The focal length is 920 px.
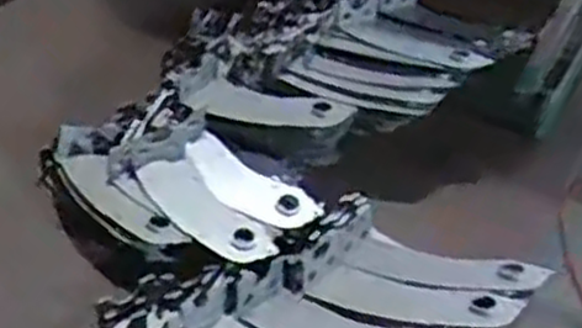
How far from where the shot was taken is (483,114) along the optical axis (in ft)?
3.760

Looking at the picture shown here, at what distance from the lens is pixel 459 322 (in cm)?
79.5

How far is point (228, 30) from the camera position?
1.109 m

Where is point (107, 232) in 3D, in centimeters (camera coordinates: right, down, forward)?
(-18.3, 6.9, 90.9)

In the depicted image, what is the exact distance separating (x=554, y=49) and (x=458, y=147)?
20.6 cm

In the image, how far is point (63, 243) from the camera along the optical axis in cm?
93.0

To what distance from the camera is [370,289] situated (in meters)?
0.844

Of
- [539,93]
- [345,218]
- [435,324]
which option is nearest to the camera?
[435,324]

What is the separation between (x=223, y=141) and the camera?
0.989 m

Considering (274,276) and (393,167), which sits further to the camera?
(393,167)

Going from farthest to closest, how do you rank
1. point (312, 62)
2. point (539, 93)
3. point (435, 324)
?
1. point (539, 93)
2. point (312, 62)
3. point (435, 324)

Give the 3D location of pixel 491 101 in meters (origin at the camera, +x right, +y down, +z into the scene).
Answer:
(0.241, -0.076, 1.141)

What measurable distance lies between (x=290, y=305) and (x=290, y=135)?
228 millimetres

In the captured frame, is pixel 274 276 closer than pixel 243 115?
Yes

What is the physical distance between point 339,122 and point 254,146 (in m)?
0.095

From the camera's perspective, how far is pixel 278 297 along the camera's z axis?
833mm

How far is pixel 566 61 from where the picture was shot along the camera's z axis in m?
1.246

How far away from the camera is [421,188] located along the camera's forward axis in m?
1.159

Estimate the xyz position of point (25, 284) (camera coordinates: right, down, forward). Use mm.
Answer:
(-271, 123, 921)

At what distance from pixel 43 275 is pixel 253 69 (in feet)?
1.104

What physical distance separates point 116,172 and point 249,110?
0.162m

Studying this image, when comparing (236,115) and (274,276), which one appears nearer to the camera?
(274,276)
